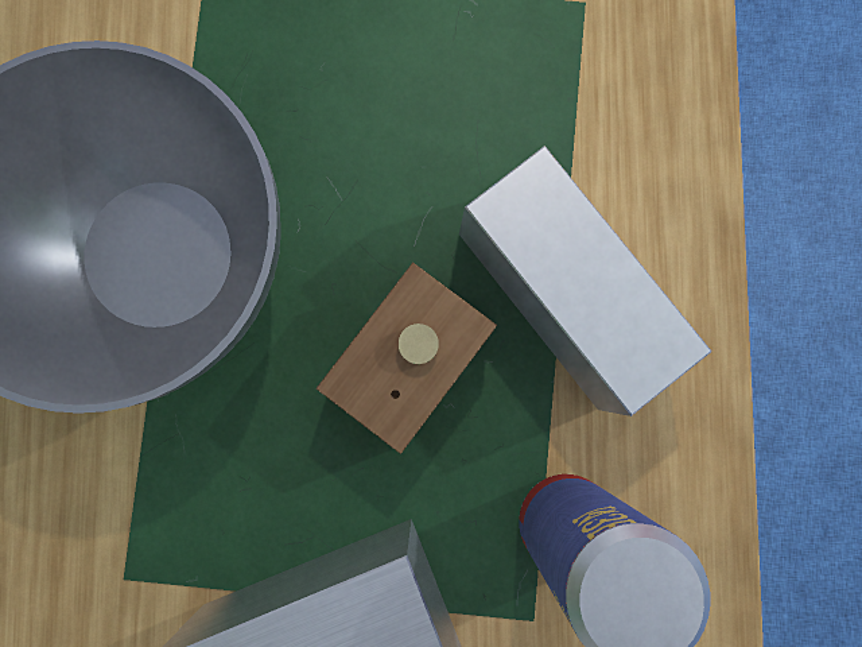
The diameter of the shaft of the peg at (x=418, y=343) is 2 centimetres.
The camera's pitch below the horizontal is 85 degrees.
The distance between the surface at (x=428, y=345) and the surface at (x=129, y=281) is 18 centimetres.
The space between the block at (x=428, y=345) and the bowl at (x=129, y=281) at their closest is 4 centimetres.
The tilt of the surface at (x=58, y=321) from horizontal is 50 degrees.
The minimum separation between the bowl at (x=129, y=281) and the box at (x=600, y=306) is 9 centimetres.
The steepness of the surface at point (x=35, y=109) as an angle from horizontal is 70 degrees.
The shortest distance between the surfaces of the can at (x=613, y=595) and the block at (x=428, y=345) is 7 centimetres.
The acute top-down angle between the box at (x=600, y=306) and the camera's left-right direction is 52 degrees.
